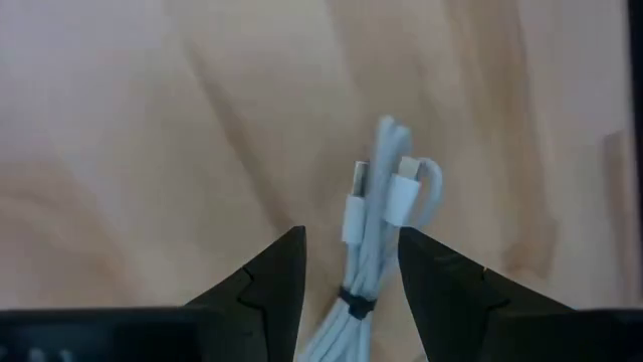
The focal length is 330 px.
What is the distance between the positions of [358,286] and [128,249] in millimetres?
76

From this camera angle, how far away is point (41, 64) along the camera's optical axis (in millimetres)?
78

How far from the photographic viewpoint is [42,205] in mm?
75

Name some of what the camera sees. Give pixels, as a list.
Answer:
- white bundled cable [387, 191]

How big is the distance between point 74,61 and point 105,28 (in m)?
0.011

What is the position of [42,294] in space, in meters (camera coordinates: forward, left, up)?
(0.078, 0.069, -0.027)

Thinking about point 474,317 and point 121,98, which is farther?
point 121,98

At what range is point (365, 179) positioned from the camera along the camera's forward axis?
0.114 m

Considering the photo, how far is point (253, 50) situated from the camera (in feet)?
0.313

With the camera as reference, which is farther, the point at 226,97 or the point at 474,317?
the point at 226,97

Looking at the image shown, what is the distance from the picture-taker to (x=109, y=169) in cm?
8.6

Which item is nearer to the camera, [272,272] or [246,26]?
[272,272]

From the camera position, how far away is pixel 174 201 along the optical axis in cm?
8.4

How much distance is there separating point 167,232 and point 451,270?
7.1cm

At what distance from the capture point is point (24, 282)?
0.251 ft

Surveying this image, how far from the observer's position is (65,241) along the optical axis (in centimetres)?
7.7

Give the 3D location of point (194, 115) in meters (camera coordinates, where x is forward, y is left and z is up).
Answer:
(0.093, 0.037, 0.020)
